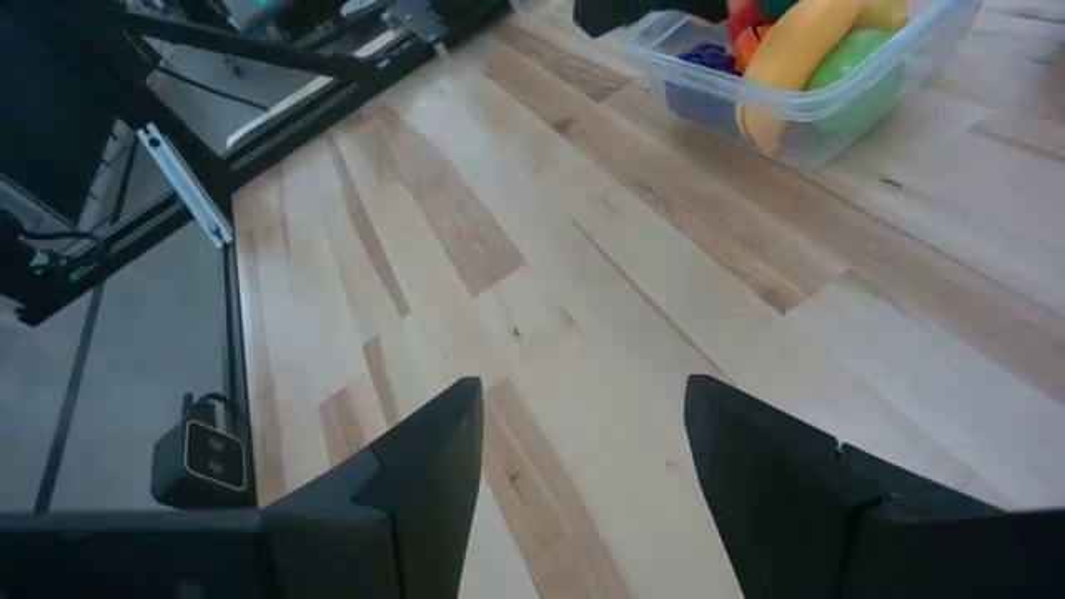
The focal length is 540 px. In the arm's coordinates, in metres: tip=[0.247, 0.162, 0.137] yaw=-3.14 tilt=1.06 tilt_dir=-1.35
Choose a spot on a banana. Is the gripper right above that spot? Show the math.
Banana: pixel (811, 27)
Spot straight below the gripper: (696, 564)
Error right in the picture ~ 0.117 m
Error up in the picture ~ 0.256 m
Picture right, in the arm's axes = (cos(yaw), sin(yaw)) = (cos(-3.14), sin(-3.14)) = (-1.000, -0.002)
Picture up, in the arm's axes = (-sin(yaw), cos(yaw)) = (0.002, -1.000)
Move = error right * picture right + error up * picture up = 0.117 * (-1.000, -0.002) + 0.256 * (0.002, -1.000) = (-0.116, -0.256) m
Target = tip + move = (0.247, 0.162) + (-0.116, -0.256) = (0.131, -0.094) m
Length of the move = sqrt((-0.116)**2 + (-0.256)**2) = 0.281 m
Lined up (within 0.02 m)? 0.281 >= 0.02, so no
